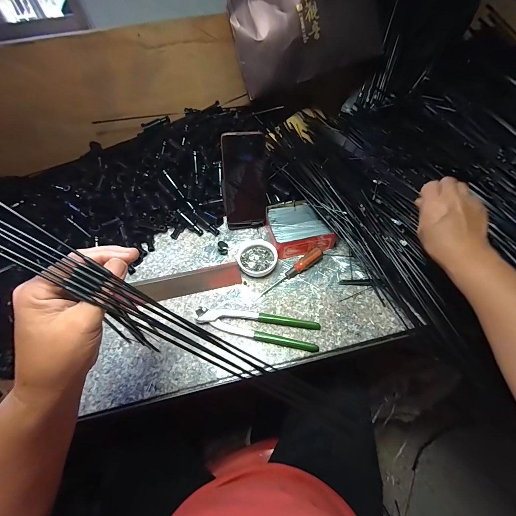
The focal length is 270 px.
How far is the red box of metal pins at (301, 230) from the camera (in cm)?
51.9
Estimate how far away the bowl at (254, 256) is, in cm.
49.7
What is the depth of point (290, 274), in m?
0.460
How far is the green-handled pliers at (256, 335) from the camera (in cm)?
42.5
